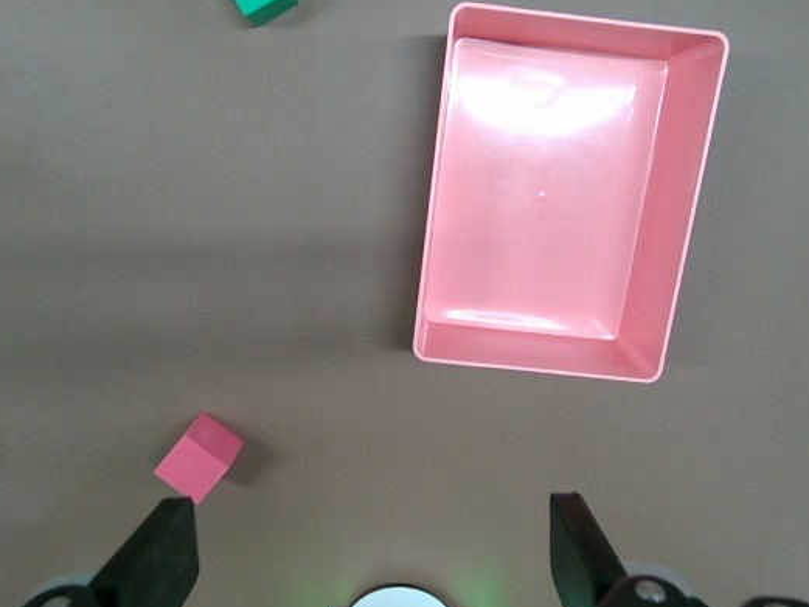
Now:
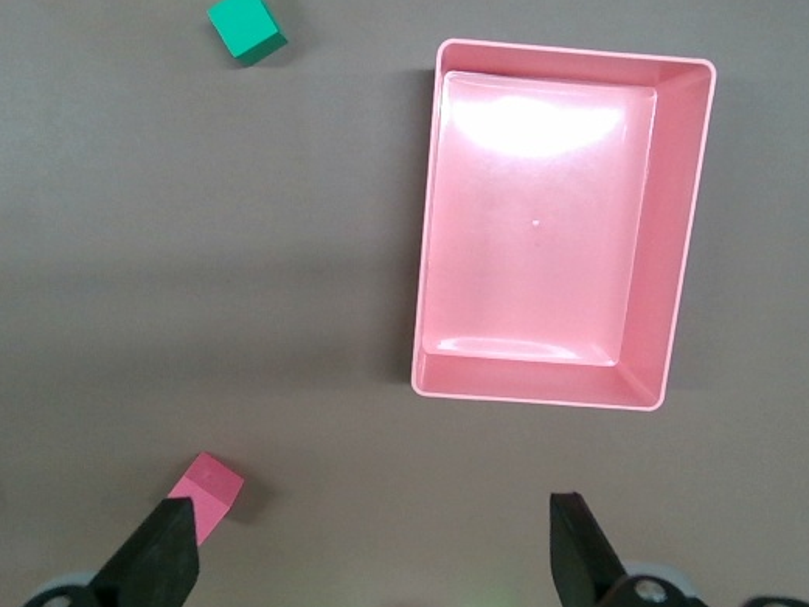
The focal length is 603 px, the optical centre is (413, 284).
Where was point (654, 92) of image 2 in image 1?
[665, 66]
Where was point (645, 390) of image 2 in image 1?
[644, 363]
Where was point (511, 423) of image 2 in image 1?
[509, 393]
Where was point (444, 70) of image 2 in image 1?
[456, 36]
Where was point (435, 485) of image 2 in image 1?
[432, 452]
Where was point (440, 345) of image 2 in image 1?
[442, 314]
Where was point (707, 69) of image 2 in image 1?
[720, 41]
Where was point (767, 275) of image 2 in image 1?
[769, 254]
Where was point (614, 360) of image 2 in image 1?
[613, 334]
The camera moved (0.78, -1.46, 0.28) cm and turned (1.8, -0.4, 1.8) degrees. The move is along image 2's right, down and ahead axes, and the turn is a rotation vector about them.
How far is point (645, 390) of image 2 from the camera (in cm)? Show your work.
Match in image 1: (644, 363)
Lens distortion: small
Corrected for the turn = (644, 363) rotated by (-1.8, 0.4, -1.8) degrees = (653, 375)
Parallax in y = 375 - 390 = -15 px
Pixels from centre = 375 - 284 = 91 px
Depth = (focal length × move down - pixels from centre × move ahead) / parallax = (603 × (-1.46) - 91 × 0.28) / (-15) = (-880.38 - 25.48) / (-15) = -905.86 / (-15) = 60.4 cm
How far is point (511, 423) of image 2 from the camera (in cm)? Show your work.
Match in image 1: (509, 393)
Lens distortion: small
Corrected for the turn = (509, 393) rotated by (-1.8, 0.4, -1.8) degrees = (518, 410)
Parallax in y = 410 - 423 = -13 px
Pixels from centre = 410 - 284 = 126 px
Depth = (focal length × move down - pixels from centre × move ahead) / parallax = (603 × (-1.46) - 126 × 0.28) / (-13) = (-880.38 - 35.28) / (-13) = -915.66 / (-13) = 70.4 cm
